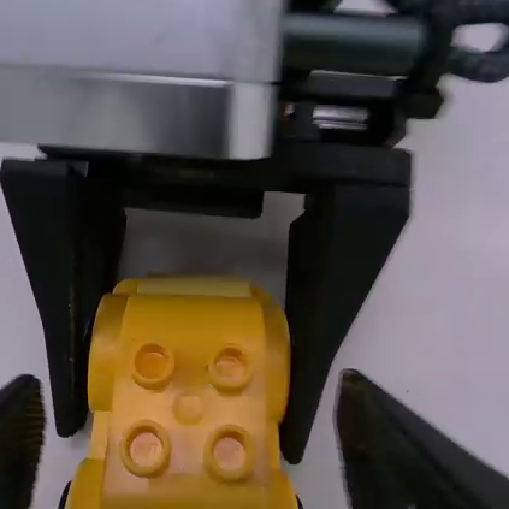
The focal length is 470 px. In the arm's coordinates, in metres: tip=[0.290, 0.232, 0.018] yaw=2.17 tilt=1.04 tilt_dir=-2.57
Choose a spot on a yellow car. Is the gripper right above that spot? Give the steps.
Yellow car: pixel (189, 408)
Spot straight below the gripper: (188, 398)
Error right in the image ≈ 0.000 m
Error up in the image ≈ -0.001 m
Image right, in the arm's axes = (cos(yaw), sin(yaw)) = (cos(2.17), sin(2.17)) = (-0.564, 0.826)
Image up, in the arm's axes = (-sin(yaw), cos(yaw)) = (-0.826, -0.564)
Move = error right × image right + error up × image up = 0.000 × (-0.564, 0.826) + (-0.001) × (-0.826, -0.564) = (0.001, 0.001) m
New position = tip + move = (0.290, 0.232) + (0.001, 0.001) = (0.291, 0.233) m
Distance to move = √(0.001² + 0.001²) = 0.001 m
Lined up (within 0.02 m)? 0.001 < 0.02, so yes
